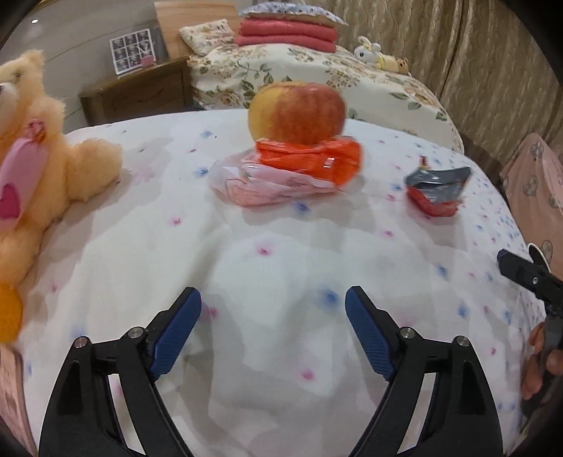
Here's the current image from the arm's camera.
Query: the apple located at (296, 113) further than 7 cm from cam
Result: Yes.
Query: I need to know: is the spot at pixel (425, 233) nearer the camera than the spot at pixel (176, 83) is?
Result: Yes.
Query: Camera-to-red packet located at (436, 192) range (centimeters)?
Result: 14.2 cm.
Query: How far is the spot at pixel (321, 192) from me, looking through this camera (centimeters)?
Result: 16.1 cm.
